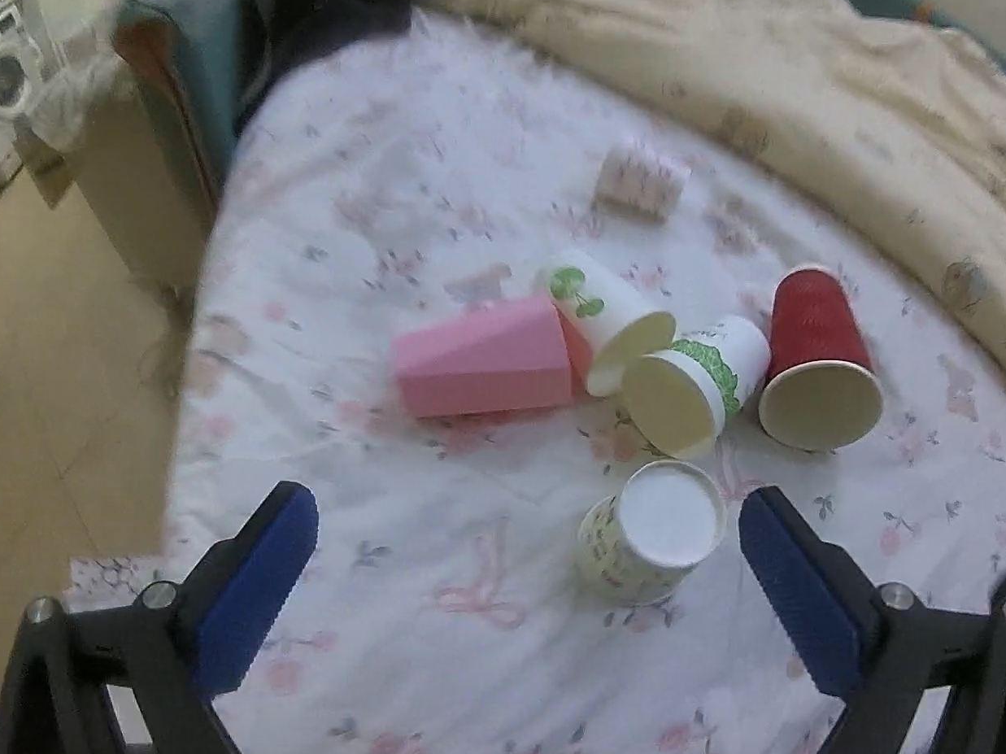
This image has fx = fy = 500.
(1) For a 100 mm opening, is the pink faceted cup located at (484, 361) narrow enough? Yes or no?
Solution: yes
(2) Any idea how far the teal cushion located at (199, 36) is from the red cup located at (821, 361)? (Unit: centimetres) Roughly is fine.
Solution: The distance is about 58 cm.
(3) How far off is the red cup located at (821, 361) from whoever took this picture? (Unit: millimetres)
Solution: Around 261 mm.
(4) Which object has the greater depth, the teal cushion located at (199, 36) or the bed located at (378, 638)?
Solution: Farther: the teal cushion
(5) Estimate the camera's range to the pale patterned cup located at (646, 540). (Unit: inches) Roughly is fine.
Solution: Close to 8 in.
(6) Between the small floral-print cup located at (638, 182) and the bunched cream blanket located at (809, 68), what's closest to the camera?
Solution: The small floral-print cup sits closer.
